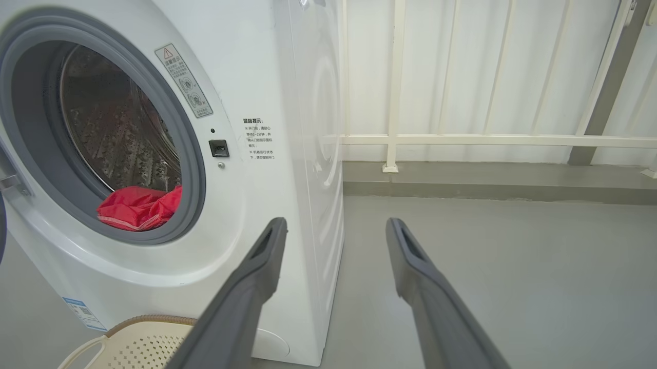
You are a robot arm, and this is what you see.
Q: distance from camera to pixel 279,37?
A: 23.9 centimetres
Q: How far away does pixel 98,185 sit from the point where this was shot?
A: 47.5 centimetres
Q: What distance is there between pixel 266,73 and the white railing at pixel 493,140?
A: 117.4 centimetres
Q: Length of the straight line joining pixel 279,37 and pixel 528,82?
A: 123.6 centimetres
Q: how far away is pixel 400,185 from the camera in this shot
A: 113.0 centimetres
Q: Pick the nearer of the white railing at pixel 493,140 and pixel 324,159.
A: pixel 324,159
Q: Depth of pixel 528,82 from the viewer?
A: 102.1 centimetres
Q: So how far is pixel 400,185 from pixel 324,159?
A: 73.7 centimetres
